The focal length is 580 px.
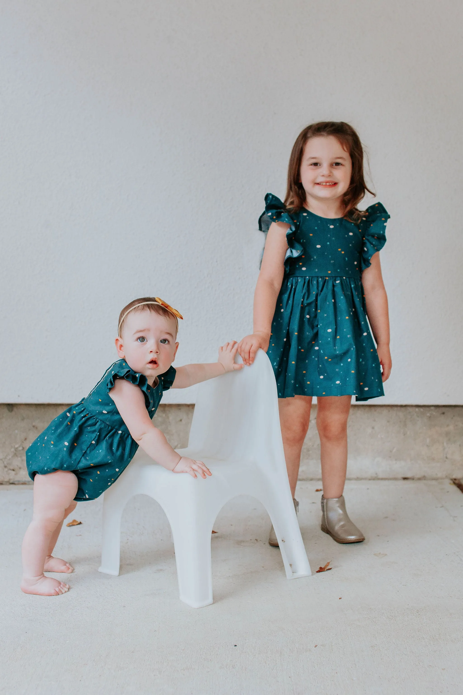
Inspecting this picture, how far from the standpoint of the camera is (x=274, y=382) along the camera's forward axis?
4.33 ft

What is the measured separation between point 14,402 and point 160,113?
1094 mm

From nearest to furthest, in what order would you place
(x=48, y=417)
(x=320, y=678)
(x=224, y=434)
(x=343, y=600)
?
(x=320, y=678) < (x=343, y=600) < (x=224, y=434) < (x=48, y=417)

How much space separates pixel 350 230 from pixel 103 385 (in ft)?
2.44

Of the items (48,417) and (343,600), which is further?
(48,417)

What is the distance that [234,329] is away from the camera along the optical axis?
6.56ft

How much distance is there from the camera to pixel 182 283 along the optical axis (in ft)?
6.46

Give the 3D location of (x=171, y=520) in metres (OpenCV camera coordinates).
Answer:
(-0.12, 0.36, 1.20)

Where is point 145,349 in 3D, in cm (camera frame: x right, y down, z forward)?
(-19, 1, 125)

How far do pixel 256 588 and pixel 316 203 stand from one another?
950 millimetres

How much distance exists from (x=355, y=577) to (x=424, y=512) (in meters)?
0.54

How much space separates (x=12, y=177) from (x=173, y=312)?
3.24 feet

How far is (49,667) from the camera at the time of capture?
99 cm

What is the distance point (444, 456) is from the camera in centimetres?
209

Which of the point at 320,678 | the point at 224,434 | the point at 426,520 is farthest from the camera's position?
the point at 426,520

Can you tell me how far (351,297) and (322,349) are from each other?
6.5 inches

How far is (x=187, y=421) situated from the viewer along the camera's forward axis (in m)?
2.08

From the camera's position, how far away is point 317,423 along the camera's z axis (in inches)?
62.9

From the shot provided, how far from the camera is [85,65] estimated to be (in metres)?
1.87

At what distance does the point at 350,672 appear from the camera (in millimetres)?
969

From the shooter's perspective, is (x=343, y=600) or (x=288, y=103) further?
(x=288, y=103)

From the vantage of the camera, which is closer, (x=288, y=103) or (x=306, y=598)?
(x=306, y=598)

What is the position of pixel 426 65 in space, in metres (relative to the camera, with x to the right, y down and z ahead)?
(0.63, -0.92, 1.89)
